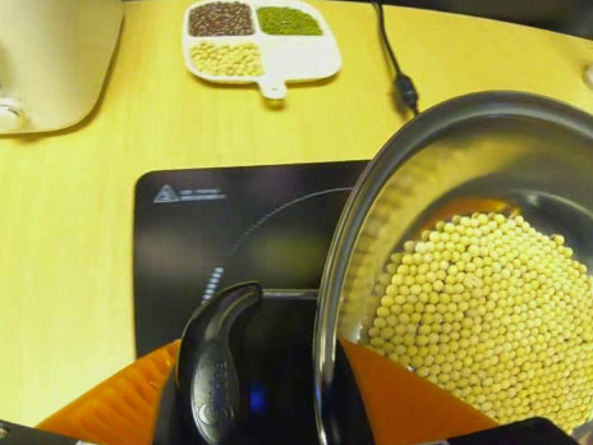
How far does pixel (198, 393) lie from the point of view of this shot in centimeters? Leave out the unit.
10.9

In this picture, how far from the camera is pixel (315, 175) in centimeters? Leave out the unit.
25.5

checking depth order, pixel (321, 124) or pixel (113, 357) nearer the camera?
pixel (113, 357)

